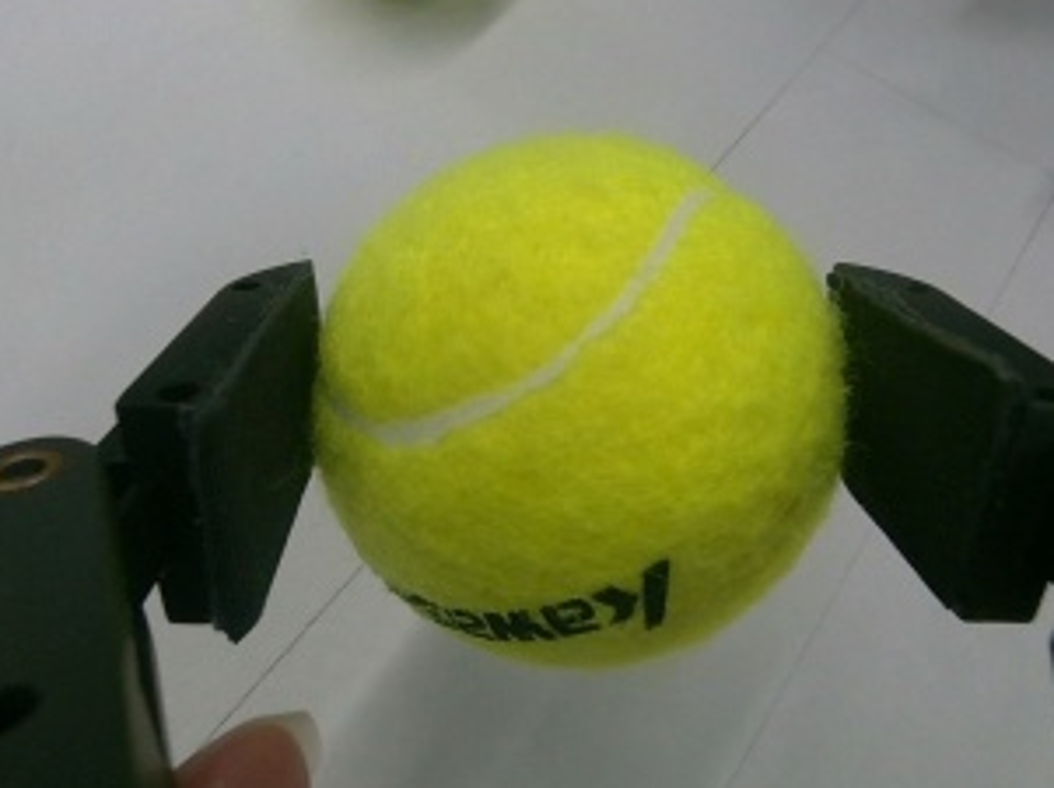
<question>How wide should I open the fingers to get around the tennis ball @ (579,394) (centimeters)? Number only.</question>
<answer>6.7</answer>
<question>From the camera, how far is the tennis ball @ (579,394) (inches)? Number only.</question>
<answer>3.1</answer>
